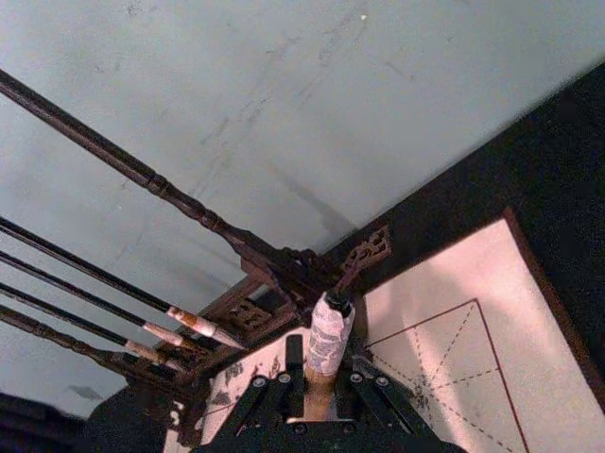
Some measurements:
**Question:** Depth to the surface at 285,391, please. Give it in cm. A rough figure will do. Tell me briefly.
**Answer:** About 14 cm from the camera.

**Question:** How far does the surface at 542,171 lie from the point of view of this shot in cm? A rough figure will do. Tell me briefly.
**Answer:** About 27 cm from the camera.

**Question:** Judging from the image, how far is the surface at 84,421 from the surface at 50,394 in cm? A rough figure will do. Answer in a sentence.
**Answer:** I'd say 14 cm.

